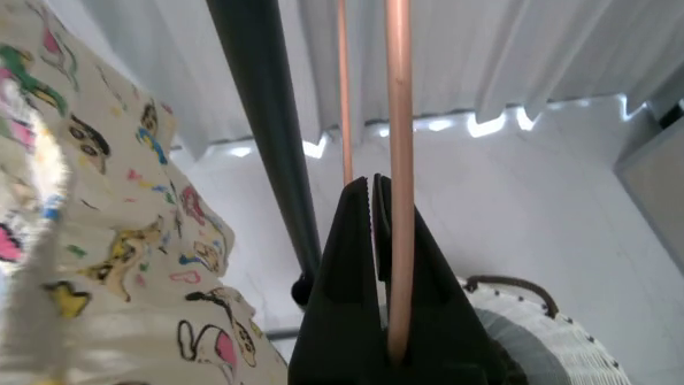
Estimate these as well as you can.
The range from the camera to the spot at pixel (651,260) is 110.2 cm.
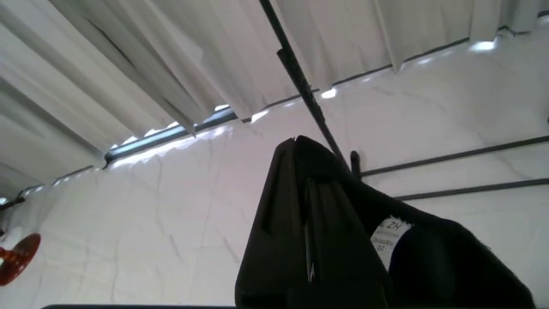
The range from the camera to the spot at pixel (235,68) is 161.1 cm.
